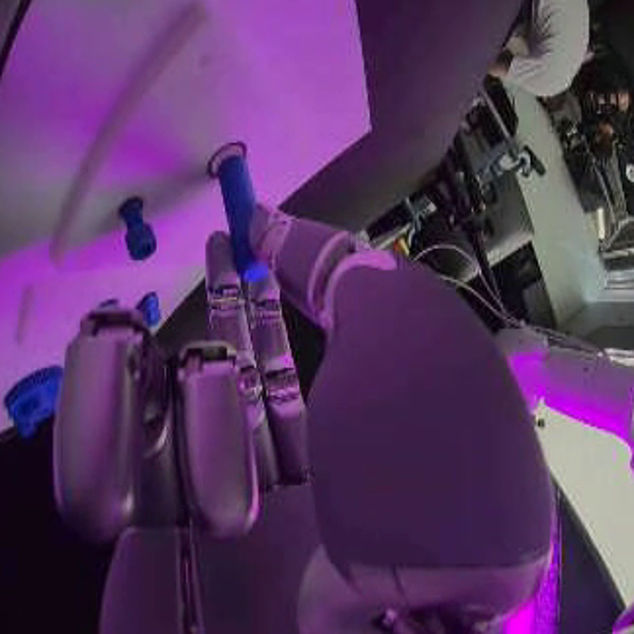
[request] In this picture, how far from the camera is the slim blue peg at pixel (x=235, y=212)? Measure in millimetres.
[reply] The camera is 118 mm from the slim blue peg at pixel (x=235, y=212).
